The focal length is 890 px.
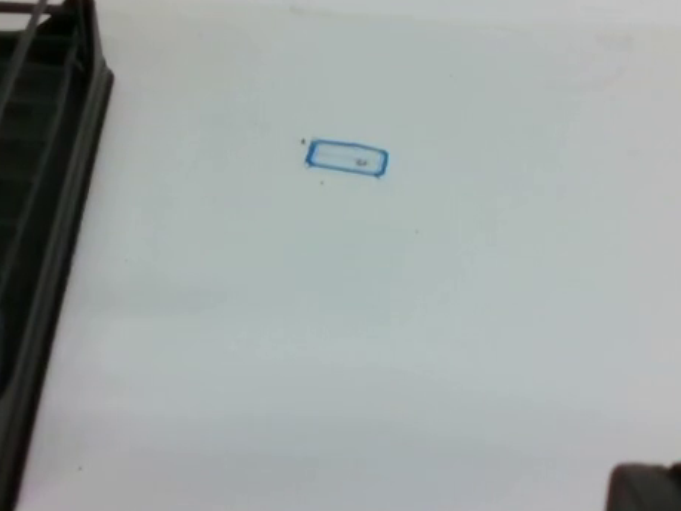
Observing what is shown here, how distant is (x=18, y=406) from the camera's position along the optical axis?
30.0 centimetres

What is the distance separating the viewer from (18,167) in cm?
35.8

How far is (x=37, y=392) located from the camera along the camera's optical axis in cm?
30.9

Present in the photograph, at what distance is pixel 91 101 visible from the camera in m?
0.409

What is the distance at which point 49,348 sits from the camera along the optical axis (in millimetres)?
322

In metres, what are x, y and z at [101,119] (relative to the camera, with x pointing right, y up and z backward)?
(-0.111, 0.063, -0.414)

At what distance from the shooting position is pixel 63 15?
43.0 cm

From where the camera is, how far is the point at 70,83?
15.99 inches

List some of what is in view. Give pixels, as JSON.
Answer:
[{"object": "rack", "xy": [36, 207]}]

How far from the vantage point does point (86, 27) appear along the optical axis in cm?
42.4
